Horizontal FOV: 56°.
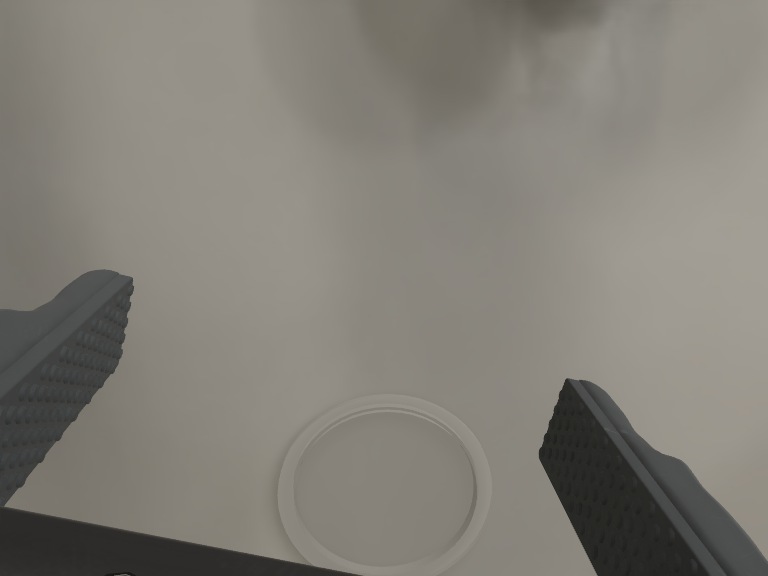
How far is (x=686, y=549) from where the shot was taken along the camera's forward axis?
0.393ft

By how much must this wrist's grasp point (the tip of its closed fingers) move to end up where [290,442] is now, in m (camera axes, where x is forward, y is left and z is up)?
(0.176, 0.037, -0.056)

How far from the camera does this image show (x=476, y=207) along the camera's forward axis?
1.092 ft

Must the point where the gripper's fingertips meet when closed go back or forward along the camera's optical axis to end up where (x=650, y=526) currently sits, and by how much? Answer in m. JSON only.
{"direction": "back", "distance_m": 0.052}

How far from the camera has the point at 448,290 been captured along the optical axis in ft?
1.125

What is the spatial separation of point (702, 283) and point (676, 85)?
0.095 metres

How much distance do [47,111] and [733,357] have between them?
34.1 centimetres

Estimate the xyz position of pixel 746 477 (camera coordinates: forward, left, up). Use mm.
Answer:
(377, -189, -99)

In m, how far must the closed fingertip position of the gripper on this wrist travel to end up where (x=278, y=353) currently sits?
0.169

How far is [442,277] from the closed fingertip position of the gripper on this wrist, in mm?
163

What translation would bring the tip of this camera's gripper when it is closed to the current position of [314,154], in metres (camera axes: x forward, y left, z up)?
(0.139, 0.021, 0.081)

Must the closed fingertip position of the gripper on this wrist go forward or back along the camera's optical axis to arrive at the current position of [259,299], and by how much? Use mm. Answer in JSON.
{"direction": "forward", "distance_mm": 156}

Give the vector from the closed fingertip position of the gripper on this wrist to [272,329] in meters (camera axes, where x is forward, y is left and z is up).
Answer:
(0.160, 0.044, 0.001)

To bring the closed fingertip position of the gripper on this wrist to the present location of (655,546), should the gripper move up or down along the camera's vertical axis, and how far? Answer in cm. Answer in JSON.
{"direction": "down", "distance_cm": 2.5}

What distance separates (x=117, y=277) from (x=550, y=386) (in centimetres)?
24.3

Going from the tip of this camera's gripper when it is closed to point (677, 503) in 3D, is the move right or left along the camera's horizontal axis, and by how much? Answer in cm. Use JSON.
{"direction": "right", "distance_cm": 6.3}

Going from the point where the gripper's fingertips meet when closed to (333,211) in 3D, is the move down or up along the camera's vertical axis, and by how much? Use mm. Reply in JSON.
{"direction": "up", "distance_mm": 56}

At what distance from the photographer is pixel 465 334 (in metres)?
0.349

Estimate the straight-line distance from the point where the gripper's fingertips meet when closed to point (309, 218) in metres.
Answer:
0.158

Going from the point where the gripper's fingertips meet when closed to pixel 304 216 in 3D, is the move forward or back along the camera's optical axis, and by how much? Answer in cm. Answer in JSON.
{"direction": "forward", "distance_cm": 14.6}
